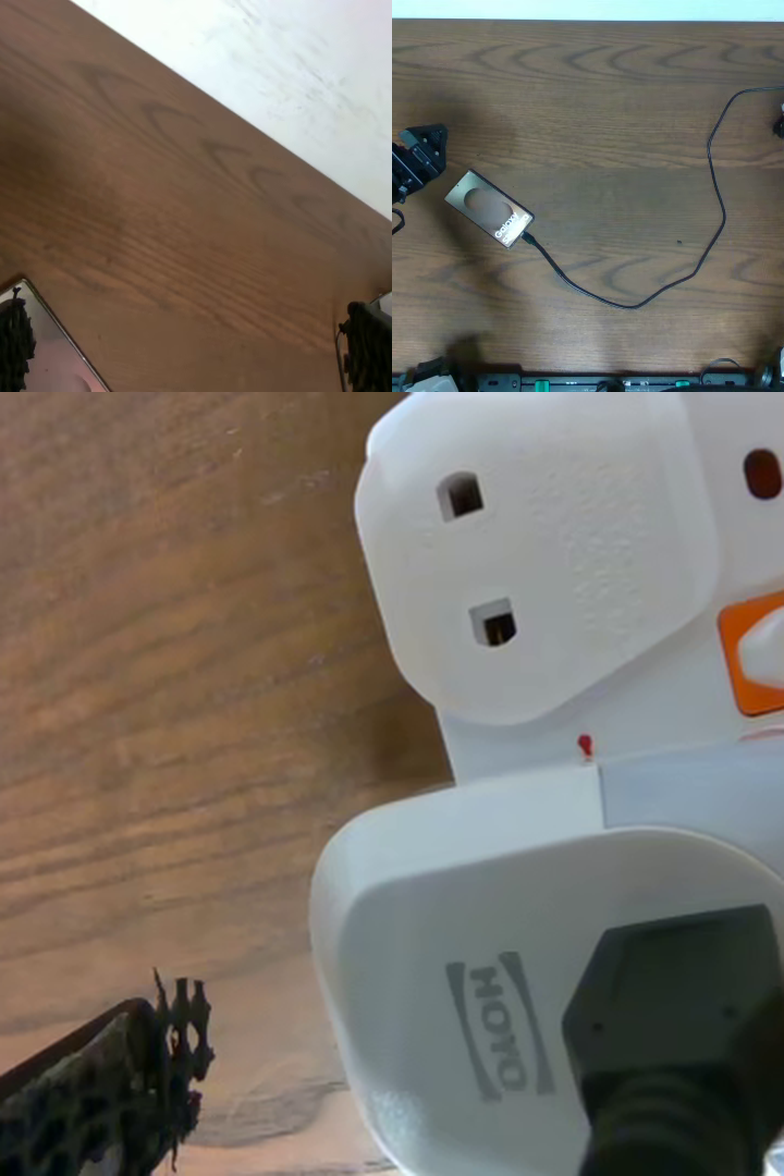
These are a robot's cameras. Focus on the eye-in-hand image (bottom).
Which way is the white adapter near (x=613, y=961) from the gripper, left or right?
Pretty sure it's right.
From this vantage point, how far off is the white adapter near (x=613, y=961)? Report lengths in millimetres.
Its depth is about 64 mm.
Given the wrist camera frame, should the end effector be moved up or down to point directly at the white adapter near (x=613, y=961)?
Up, toward the white adapter near (x=613, y=961).
